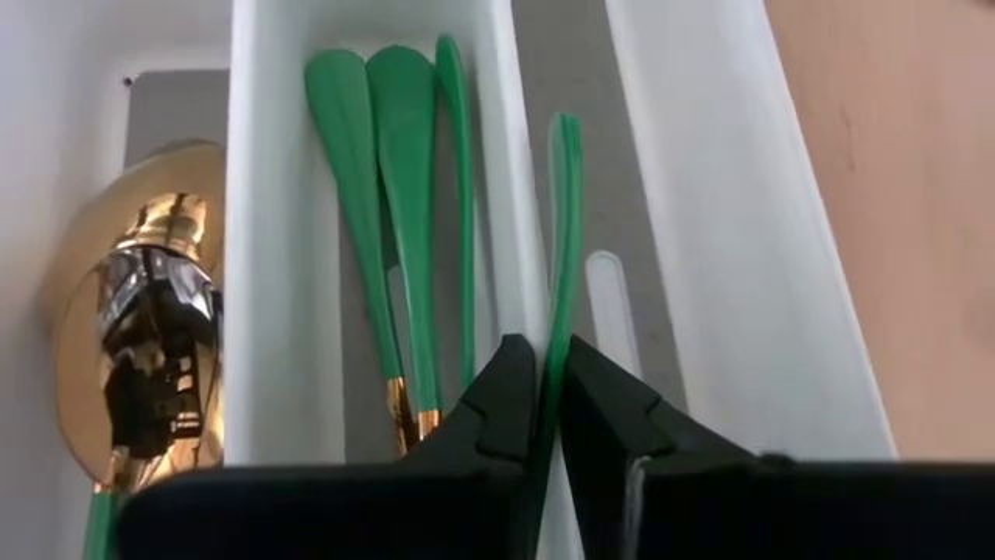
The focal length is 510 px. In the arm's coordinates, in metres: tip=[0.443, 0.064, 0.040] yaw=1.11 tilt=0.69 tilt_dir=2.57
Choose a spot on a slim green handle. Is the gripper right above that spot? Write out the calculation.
Slim green handle: at (554, 355)
Going straight down, the gripper lands at: (523, 386)
Offset right in the picture ≈ -0.001 m
Offset up in the picture ≈ 0.000 m
Picture right, in the arm's axes = (cos(yaw), sin(yaw)) = (cos(1.11), sin(1.11)) = (0.445, 0.896)
Picture up, in the arm's axes = (-sin(yaw), cos(yaw)) = (-0.896, 0.445)
Move = offset right × picture right + offset up × picture up = -0.001 × (0.445, 0.896) + 0.000 × (-0.896, 0.445) = (0.000, -0.001) m
New position = tip + move = (0.443, 0.064) + (0.000, -0.001) = (0.443, 0.063) m
Length of the move = √(0.000² + (-0.001)²) = 0.001 m
Lined up (within 0.02 m)? 0.001 < 0.02, so yes
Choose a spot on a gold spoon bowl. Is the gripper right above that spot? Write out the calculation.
Gold spoon bowl: at (140, 325)
Going straight down, the gripper lands at: (523, 386)
Offset right in the picture ≈ -0.092 m
Offset up in the picture ≈ 0.009 m
Picture right, in the arm's axes = (cos(yaw), sin(yaw)) = (cos(1.11), sin(1.11)) = (0.445, 0.896)
Picture up, in the arm's axes = (-sin(yaw), cos(yaw)) = (-0.896, 0.445)
Move = offset right × picture right + offset up × picture up = -0.092 × (0.445, 0.896) + 0.009 × (-0.896, 0.445) = (-0.049, -0.078) m
New position = tip + move = (0.443, 0.064) + (-0.049, -0.078) = (0.394, -0.014) m
Length of the move = √((-0.049)² + (-0.078)²) = 0.092 m
Lined up (within 0.02 m)? 0.092 ≥ 0.02, so no
